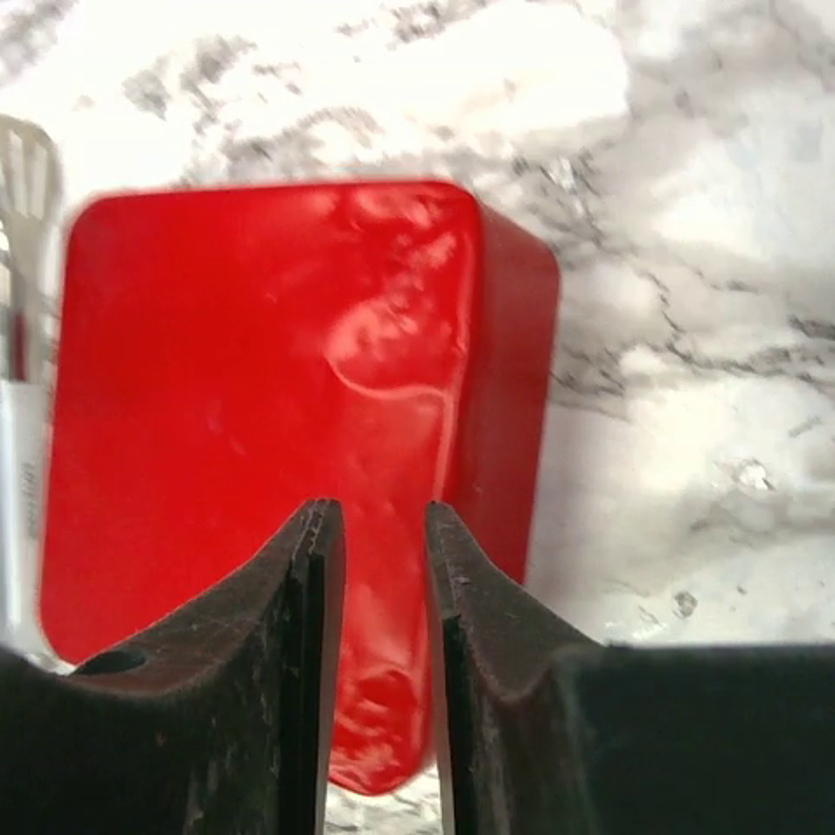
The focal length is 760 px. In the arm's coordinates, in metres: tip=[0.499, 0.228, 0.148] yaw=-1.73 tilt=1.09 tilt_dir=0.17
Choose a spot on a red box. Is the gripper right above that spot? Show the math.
Red box: at (260, 400)
Where the gripper would land: (590, 516)
Gap right in the image ≈ -0.086 m
Gap up in the image ≈ 0.038 m
Image right, in the arm's axes = (cos(yaw), sin(yaw)) = (cos(-1.73), sin(-1.73)) = (-0.159, -0.987)
Image up, in the arm's axes = (-sin(yaw), cos(yaw)) = (0.987, -0.159)
Move = gap right × image right + gap up × image up = -0.086 × (-0.159, -0.987) + 0.038 × (0.987, -0.159) = (0.051, 0.079) m
Goal = tip + move = (0.499, 0.228) + (0.051, 0.079) = (0.550, 0.307) m
Distance to move = √(0.051² + 0.079²) = 0.094 m
Lined up (within 0.02 m)? 0.094 ≥ 0.02, so no
